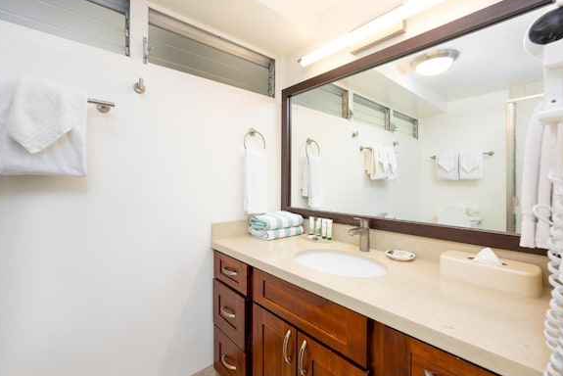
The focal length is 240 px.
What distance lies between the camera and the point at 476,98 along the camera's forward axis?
107 cm

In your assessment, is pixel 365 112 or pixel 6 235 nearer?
pixel 6 235

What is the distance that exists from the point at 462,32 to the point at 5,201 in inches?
77.1

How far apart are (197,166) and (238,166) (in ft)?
0.91

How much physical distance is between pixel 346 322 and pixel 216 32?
5.52 ft

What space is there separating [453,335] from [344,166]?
3.85ft

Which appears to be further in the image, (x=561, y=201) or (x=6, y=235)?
(x=6, y=235)

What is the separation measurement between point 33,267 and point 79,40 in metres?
1.01

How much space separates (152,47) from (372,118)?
1312mm

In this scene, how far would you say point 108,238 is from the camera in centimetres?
112

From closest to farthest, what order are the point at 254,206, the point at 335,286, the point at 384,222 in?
the point at 335,286
the point at 384,222
the point at 254,206

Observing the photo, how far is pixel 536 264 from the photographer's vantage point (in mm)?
881

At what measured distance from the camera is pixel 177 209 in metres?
1.34

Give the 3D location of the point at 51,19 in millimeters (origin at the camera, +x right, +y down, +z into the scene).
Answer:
(-1006, -738, 1029)

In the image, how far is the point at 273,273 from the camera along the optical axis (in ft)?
3.43

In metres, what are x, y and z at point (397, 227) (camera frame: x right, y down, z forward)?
(0.58, 0.20, 1.25)

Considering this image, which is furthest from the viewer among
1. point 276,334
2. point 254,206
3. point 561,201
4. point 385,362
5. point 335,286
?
point 254,206

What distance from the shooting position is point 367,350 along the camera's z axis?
74 cm

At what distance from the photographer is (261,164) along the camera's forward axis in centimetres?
164

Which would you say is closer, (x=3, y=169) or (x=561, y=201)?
(x=561, y=201)

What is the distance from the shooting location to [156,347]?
1266 mm

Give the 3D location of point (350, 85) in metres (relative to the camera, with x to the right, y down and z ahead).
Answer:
(0.43, -0.64, 1.53)

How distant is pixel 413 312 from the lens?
67cm
